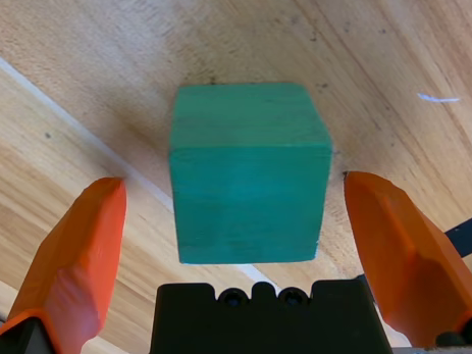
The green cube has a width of 39 millimetres.
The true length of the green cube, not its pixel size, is 55 millimetres.
